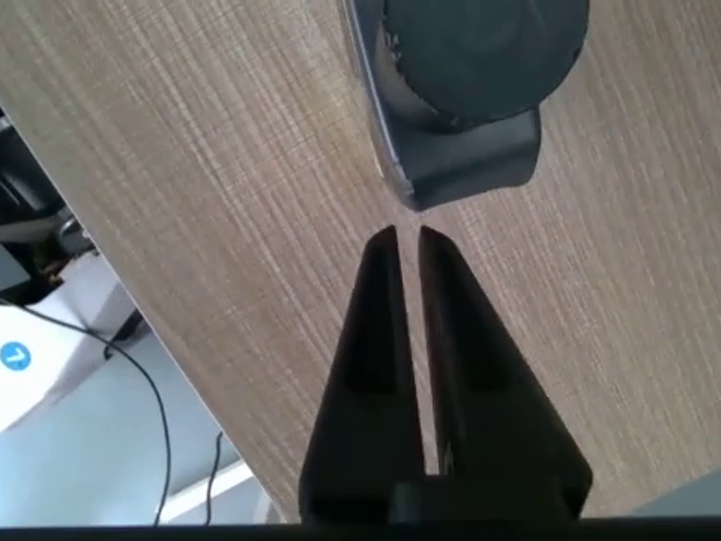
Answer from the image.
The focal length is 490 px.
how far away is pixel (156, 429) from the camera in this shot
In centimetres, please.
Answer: 109.7 centimetres
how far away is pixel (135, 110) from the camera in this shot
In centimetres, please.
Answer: 20.8 centimetres
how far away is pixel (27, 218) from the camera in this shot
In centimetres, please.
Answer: 74.7 centimetres
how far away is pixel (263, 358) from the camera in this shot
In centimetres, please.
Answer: 23.6 centimetres
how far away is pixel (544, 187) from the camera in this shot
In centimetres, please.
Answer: 21.8 centimetres
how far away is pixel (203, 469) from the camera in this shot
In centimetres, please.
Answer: 111.6 centimetres
